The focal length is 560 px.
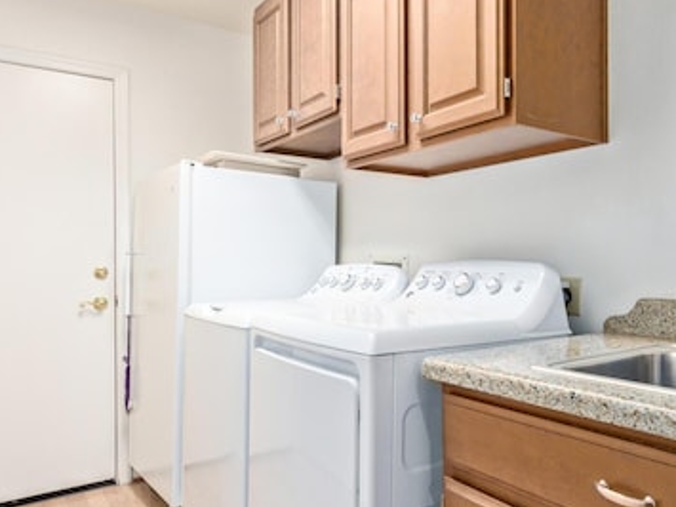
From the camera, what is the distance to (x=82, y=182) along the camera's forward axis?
294cm

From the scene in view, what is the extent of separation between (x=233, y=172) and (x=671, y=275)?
1736 millimetres

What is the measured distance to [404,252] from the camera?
88.7 inches

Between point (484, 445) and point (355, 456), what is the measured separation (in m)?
0.29

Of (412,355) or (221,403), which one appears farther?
(221,403)

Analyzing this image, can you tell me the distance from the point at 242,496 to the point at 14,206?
6.10ft

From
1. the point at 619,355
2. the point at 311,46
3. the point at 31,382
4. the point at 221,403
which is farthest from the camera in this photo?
the point at 31,382

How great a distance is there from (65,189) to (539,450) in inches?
104

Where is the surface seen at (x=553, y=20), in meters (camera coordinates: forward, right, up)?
(1.33, 0.53, 0.57)

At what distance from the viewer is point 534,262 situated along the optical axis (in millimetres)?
1623

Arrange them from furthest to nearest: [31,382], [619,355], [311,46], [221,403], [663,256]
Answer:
[31,382], [311,46], [221,403], [663,256], [619,355]

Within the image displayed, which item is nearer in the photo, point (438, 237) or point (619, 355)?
point (619, 355)

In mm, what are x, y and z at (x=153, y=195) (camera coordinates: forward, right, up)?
(2639, -784, 251)

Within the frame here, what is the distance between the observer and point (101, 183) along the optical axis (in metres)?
2.98

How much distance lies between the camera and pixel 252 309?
187 centimetres

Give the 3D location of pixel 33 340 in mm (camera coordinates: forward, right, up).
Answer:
(2823, -1364, -402)

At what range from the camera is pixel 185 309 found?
7.45ft

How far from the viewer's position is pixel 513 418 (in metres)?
0.93

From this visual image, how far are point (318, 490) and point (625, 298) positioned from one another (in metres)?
0.89

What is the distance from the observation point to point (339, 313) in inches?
62.6

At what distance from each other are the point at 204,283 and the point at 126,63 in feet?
4.51

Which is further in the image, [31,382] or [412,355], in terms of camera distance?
[31,382]

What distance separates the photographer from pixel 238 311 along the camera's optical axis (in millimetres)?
1814
